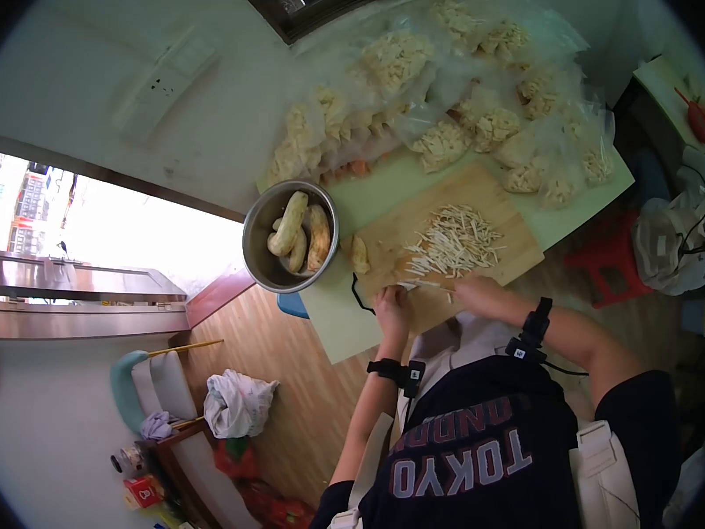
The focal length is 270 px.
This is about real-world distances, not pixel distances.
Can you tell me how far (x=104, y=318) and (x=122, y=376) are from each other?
681 mm

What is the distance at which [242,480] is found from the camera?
4.716 ft

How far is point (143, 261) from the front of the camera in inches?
79.30

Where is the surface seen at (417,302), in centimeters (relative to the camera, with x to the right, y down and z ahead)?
(14.0, 8.1, 57.3)

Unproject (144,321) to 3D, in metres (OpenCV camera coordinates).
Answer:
(-1.580, 0.423, 1.584)

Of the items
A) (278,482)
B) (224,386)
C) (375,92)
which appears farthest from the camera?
(278,482)

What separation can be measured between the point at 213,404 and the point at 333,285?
1257 millimetres

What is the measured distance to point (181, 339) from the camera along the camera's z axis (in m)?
1.713

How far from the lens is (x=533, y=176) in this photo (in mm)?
456

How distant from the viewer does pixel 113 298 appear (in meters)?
1.585

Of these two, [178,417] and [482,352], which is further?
[178,417]

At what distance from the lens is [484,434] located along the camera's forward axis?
0.208 meters

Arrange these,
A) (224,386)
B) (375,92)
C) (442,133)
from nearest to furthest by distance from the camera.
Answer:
(375,92), (442,133), (224,386)

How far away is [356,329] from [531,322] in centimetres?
39.1

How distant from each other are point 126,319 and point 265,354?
1208 mm

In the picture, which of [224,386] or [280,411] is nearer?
[224,386]

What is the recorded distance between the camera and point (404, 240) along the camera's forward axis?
1.932 ft

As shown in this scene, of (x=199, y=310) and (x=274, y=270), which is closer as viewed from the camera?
(x=274, y=270)

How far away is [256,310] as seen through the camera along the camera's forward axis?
5.090 feet

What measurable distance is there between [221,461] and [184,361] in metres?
0.852

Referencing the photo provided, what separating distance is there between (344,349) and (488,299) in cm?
36.2

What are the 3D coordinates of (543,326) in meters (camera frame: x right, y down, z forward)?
(0.271, 0.087, 0.310)

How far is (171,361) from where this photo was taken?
4.214ft
